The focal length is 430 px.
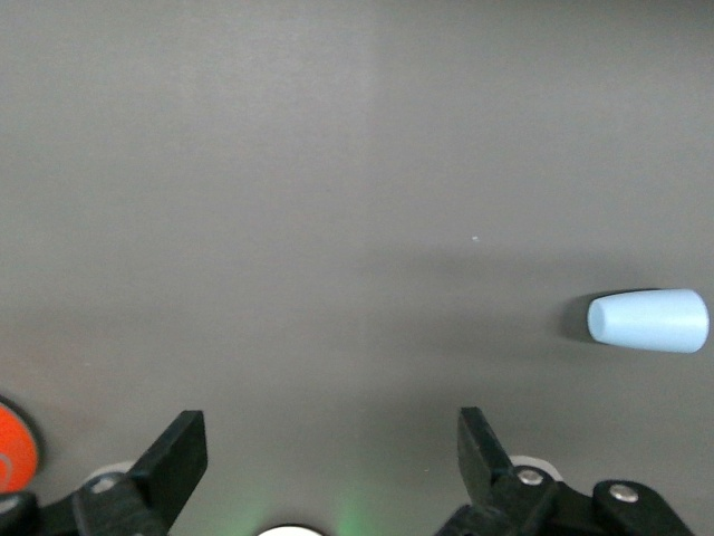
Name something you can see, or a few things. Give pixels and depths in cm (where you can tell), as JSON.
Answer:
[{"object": "cup", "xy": [649, 319], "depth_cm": 50.8}, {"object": "orange-red can", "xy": [12, 446]}]

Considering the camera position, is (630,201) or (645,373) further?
(645,373)

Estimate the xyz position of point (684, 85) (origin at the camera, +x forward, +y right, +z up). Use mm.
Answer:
(486, 367, 212)

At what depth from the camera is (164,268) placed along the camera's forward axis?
1.805 feet

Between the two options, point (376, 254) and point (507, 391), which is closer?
point (376, 254)

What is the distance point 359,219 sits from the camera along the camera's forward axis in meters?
0.531

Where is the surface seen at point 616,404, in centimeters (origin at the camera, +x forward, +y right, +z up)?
(60.4, 36.1, -18.6)

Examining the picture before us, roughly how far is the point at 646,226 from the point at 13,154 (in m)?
0.773

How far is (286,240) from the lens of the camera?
53.9 centimetres

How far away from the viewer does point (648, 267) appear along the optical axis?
548 mm

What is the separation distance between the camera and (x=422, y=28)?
471 millimetres

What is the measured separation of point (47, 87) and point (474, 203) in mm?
513

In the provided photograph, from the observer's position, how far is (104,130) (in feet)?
1.647

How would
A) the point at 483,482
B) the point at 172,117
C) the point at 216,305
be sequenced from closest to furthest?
the point at 483,482 → the point at 172,117 → the point at 216,305

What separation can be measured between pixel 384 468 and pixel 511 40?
1.915ft

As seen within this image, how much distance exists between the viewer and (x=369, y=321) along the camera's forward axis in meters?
0.570

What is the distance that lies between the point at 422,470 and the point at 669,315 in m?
0.388

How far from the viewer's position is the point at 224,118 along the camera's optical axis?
0.498 m
